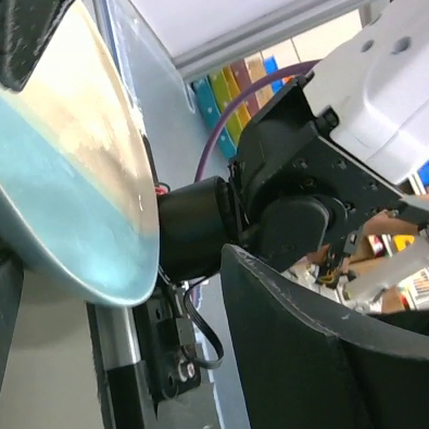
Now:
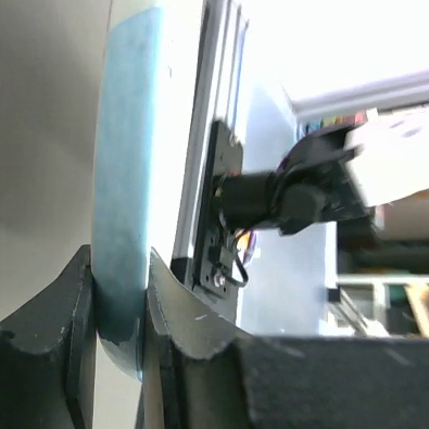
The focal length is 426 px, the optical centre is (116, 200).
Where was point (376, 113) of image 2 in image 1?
[274, 47]
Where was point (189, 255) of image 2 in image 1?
[135, 359]
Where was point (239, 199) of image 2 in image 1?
[181, 234]
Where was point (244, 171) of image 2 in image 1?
[158, 165]
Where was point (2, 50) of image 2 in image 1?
out of view
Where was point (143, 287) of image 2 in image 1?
moved
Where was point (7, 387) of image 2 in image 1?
on the gripper
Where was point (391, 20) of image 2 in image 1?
out of view
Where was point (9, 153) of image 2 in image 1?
out of view
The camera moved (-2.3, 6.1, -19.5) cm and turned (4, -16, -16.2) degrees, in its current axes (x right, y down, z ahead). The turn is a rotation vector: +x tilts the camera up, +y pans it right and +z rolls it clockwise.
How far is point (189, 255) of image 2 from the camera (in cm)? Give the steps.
Match in image 1: (135, 359)
Lens distortion: small
Corrected for the turn = (135, 359) rotated by (-4, 16, 16.2) degrees = (206, 417)
Disparity in y = 417 - 255 = 162 px
Pixels from centre = 417 - 200 = 217 px
Depth = (focal length * move down - pixels from centre * move ahead) / disparity = (426 * 6.1 - 217 * (-19.5)) / 162 = (2598.6 - (-4231.5)) / 162 = 6830.1 / 162 = 42.2 cm
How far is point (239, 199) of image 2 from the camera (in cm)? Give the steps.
Match in image 1: (181, 234)
Lens distortion: small
Corrected for the turn = (181, 234) rotated by (-4, 16, 16.2) degrees = (293, 304)
Disparity in y = 304 - 199 = 105 px
Pixels from centre = 304 - 200 = 104 px
Depth = (focal length * move down - pixels from centre * move ahead) / disparity = (426 * 6.1 - 104 * (-19.5)) / 105 = (2598.6 - (-2028)) / 105 = 4626.6 / 105 = 44.1 cm
